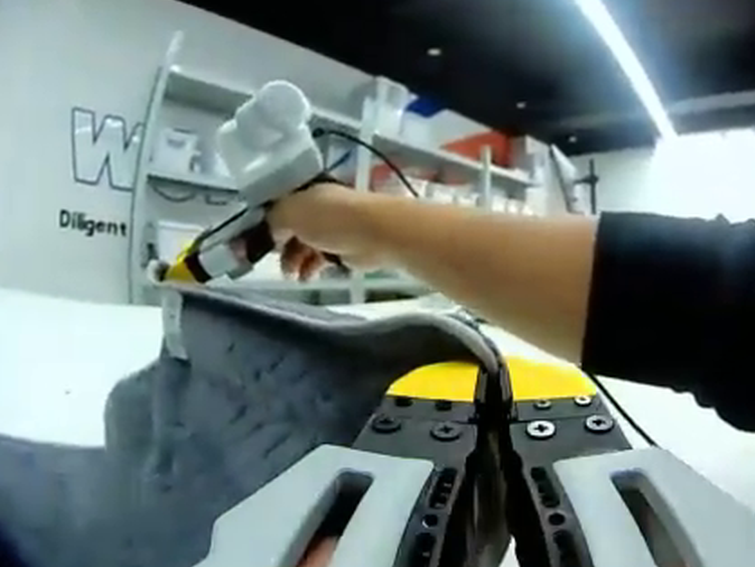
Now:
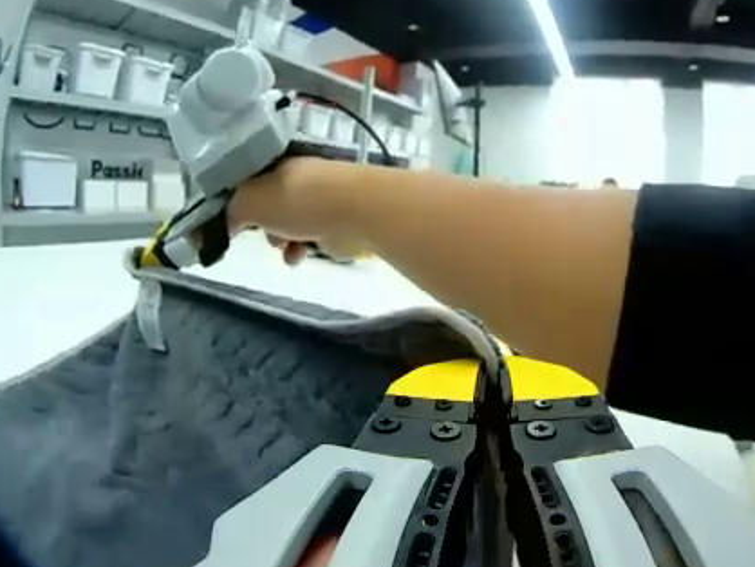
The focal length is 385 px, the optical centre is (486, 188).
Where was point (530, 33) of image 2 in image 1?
[628, 99]
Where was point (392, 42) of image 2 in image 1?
[501, 118]
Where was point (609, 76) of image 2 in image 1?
[708, 131]
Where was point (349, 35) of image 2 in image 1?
[461, 115]
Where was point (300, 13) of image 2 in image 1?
[414, 98]
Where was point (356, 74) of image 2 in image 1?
[473, 154]
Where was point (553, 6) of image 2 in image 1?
[647, 71]
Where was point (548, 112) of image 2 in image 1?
[653, 172]
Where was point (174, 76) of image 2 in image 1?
hidden
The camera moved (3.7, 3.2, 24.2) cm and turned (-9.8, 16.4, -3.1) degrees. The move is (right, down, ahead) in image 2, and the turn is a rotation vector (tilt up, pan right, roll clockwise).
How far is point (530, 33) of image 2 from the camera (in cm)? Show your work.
Same point in image 1: (628, 99)
Lens distortion: too large to triangulate
Depth by eye ≈ 429.4 cm
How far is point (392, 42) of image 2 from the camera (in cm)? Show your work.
Same point in image 1: (501, 118)
Lens distortion: too large to triangulate
Depth by eye ≈ 434.8 cm
